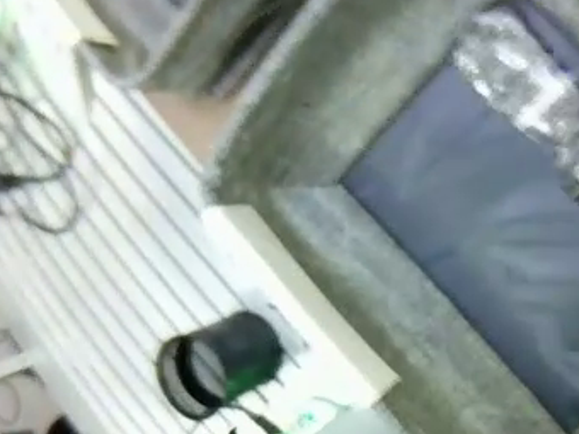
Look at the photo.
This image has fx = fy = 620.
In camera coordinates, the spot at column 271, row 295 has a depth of 32.0 cm.
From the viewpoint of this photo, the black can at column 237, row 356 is 55.6 cm away.
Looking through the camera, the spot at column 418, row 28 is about 33.4 cm away.
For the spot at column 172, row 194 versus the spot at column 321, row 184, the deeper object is the spot at column 172, row 194.
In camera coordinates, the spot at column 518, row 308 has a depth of 34.0 cm.
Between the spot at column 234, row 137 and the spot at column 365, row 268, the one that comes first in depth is the spot at column 234, row 137.
